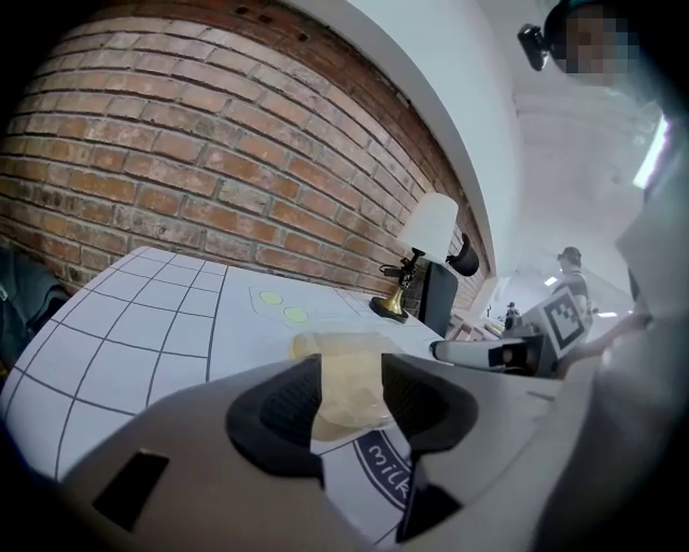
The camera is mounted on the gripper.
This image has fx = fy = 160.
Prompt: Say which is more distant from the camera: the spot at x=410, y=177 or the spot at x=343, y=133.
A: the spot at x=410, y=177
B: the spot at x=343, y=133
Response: A

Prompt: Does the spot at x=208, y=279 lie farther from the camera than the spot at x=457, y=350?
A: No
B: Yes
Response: B

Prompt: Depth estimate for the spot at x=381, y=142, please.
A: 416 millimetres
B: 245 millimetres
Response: A

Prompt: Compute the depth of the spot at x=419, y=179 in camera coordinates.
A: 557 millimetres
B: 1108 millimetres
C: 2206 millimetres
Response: A

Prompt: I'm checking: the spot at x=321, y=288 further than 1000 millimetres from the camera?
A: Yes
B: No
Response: B

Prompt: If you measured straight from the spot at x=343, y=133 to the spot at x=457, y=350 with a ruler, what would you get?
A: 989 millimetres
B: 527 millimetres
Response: B

